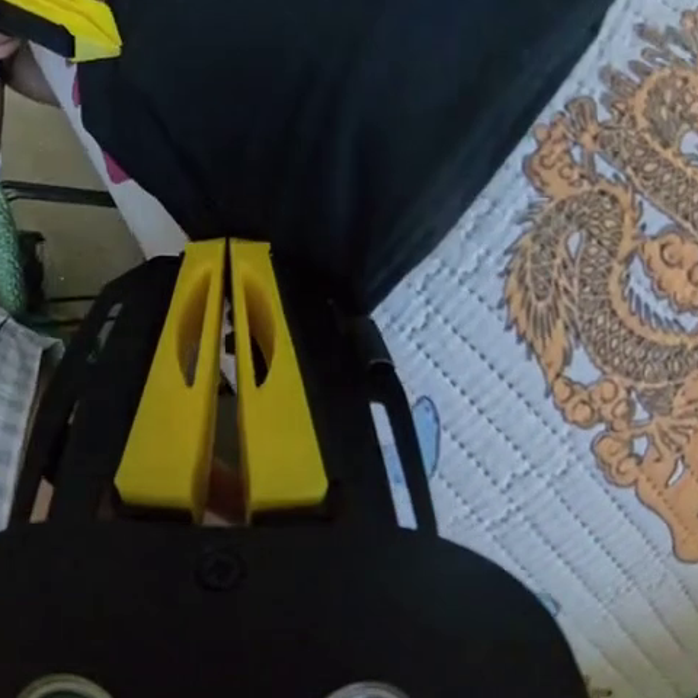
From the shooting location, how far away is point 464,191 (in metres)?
0.123

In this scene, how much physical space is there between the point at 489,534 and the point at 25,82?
22.01 inches

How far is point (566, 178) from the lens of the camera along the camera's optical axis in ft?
0.374

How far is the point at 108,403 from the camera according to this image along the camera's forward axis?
0.218 ft

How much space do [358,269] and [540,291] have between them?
0.194 feet

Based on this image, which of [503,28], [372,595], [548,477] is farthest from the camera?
[548,477]

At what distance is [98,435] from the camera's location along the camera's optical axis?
0.062 m

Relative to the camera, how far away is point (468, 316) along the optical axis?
13.1cm

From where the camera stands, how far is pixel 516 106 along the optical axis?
110 mm

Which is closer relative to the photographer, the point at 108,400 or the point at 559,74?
the point at 108,400

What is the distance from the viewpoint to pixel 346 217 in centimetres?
13.5

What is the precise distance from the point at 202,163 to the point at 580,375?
0.162m

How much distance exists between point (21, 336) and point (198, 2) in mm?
254

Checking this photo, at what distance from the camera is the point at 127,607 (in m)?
0.042

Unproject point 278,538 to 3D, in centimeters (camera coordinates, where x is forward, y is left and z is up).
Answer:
(5.5, 0.8, -2.7)

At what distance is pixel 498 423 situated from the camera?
132mm

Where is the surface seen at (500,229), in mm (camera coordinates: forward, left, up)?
(124, -49, 35)

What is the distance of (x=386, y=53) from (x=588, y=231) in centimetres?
8.7

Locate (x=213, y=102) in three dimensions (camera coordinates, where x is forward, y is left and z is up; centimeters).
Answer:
(14.3, 5.3, 10.3)

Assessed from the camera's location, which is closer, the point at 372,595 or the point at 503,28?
the point at 372,595

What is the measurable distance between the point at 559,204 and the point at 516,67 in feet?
0.142

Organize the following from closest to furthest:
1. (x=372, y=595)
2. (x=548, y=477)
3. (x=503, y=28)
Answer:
(x=372, y=595), (x=503, y=28), (x=548, y=477)
